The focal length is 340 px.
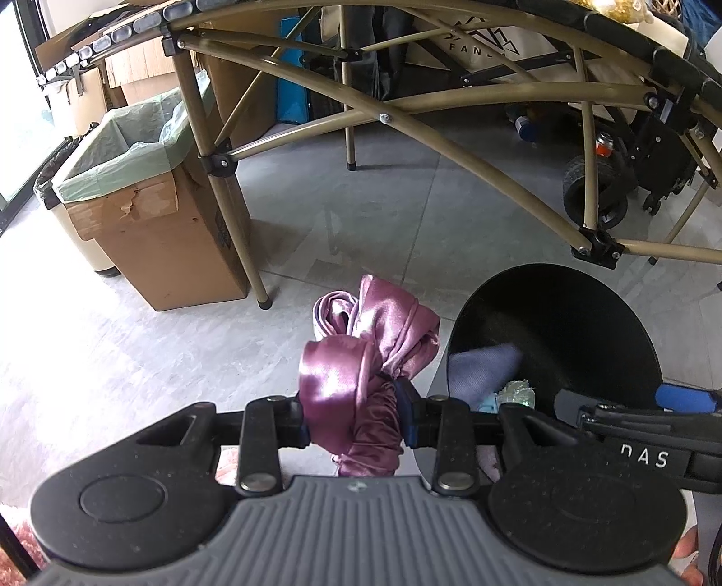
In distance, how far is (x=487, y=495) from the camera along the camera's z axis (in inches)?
2.17

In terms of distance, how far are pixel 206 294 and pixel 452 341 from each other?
0.485 meters

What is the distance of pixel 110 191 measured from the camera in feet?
1.086

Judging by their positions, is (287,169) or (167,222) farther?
(287,169)

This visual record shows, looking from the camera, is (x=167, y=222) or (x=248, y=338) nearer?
(x=167, y=222)

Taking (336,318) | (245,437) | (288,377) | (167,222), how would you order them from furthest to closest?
(288,377)
(167,222)
(336,318)
(245,437)

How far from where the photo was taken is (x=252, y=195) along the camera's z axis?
0.770m

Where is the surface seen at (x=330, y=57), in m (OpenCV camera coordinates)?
(-0.072, -0.604, 0.676)

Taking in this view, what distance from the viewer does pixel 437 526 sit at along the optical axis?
4.8 cm

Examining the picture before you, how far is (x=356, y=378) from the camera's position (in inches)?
4.70

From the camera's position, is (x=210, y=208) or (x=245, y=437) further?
(x=210, y=208)

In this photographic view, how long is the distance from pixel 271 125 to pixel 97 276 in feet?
2.275

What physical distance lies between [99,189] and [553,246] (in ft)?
2.759

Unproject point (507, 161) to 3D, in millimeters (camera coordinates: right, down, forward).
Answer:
(418, -391, 823)

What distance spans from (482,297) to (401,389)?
18.4cm

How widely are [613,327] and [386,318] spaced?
10.71 inches

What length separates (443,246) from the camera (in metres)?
0.657

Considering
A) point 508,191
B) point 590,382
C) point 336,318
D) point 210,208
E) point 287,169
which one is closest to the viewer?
point 336,318

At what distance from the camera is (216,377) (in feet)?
1.718

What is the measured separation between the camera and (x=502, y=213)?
2.325 ft

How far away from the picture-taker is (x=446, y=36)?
53.3cm

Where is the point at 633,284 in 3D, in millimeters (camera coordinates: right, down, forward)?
(642, -39, 594)

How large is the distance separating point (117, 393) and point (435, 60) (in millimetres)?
948
